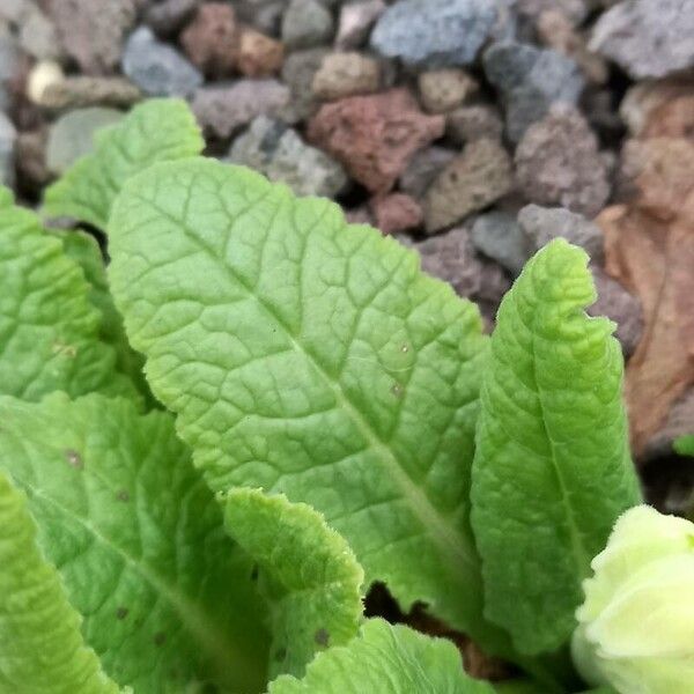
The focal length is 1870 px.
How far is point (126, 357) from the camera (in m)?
0.277
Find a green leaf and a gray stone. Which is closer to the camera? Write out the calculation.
Green leaf: pixel (310, 368), depth ≈ 24.9 cm
Gray stone: pixel (287, 159), depth ≈ 29.2 cm
Compare the depths: 24.9 < 29.2
Answer: green leaf
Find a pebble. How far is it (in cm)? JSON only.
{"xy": [374, 134], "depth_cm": 28.6}
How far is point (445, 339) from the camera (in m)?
0.255
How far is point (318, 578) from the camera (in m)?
0.232
